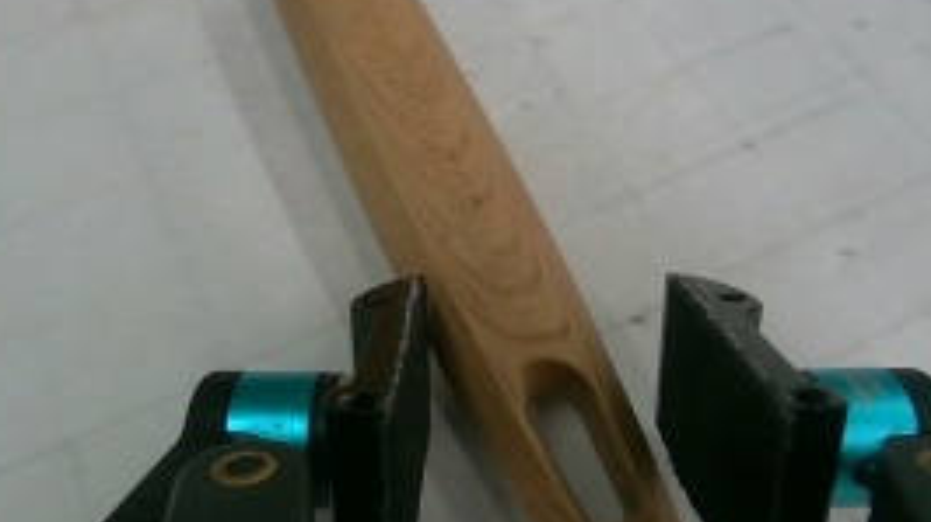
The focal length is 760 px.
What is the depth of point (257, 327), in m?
0.117
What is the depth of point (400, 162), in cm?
9.8
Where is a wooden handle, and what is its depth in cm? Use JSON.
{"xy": [456, 218], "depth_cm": 9.5}
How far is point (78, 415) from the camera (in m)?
0.110
